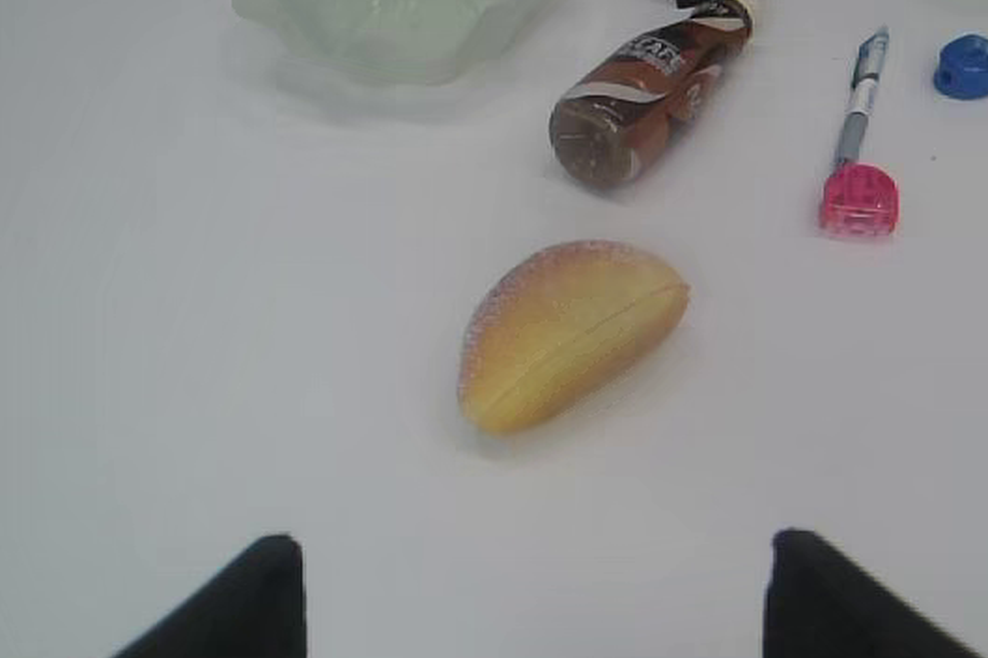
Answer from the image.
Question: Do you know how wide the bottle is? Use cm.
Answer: roughly 5.4 cm

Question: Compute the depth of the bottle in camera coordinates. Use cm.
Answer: Around 47.3 cm.

